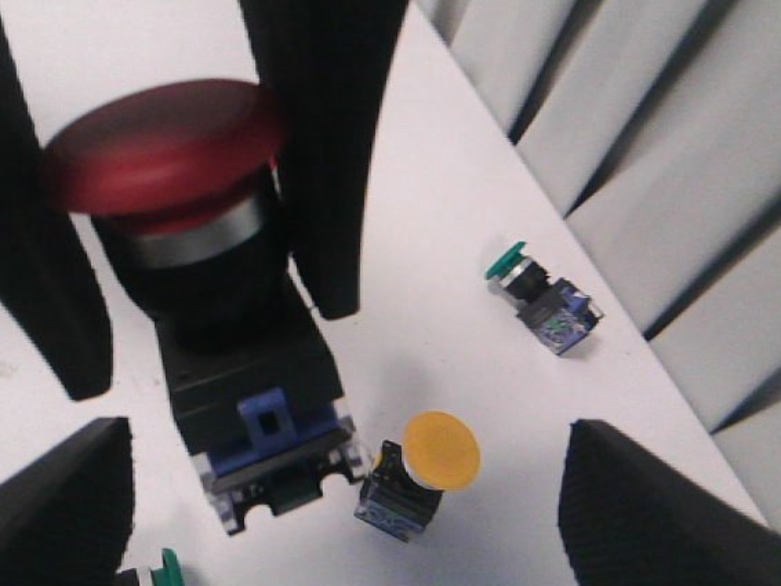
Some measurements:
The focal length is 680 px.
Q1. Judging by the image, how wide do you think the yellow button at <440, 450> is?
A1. 38 mm.

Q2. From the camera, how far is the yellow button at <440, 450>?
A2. 323 mm.

